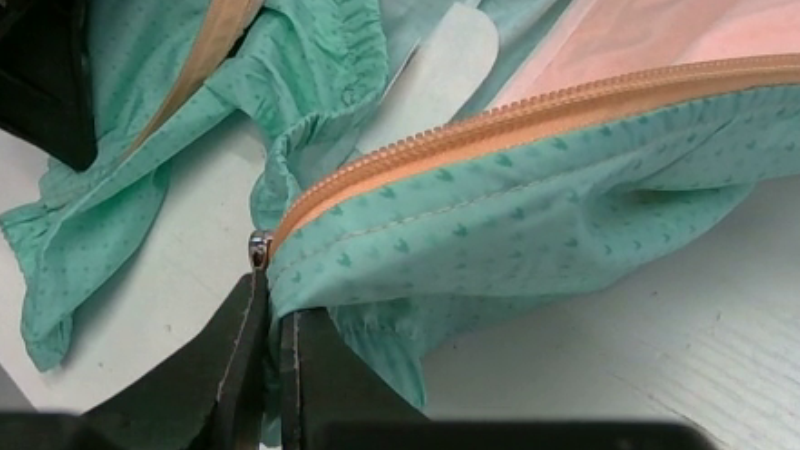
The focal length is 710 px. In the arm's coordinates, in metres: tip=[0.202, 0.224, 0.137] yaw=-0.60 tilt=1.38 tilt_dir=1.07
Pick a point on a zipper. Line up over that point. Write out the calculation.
Zipper: at (545, 115)
Where the gripper would land: (278, 293)
Error right in the image ≈ 0.059 m
Error up in the image ≈ 0.020 m
Image right, in the arm's axes = (cos(yaw), sin(yaw)) = (cos(-0.60), sin(-0.60)) = (0.825, -0.565)
Image up, in the arm's axes = (-sin(yaw), cos(yaw)) = (0.565, 0.825)
Move = error right × image right + error up × image up = 0.059 × (0.825, -0.565) + 0.020 × (0.565, 0.825) = (0.060, -0.017) m
Goal = tip + move = (0.202, 0.224) + (0.060, -0.017) = (0.262, 0.207) m
Length of the move = √(0.060² + (-0.017)²) = 0.062 m
Lined up before moving (within 0.02 m)? 0.062 ≥ 0.02, so no
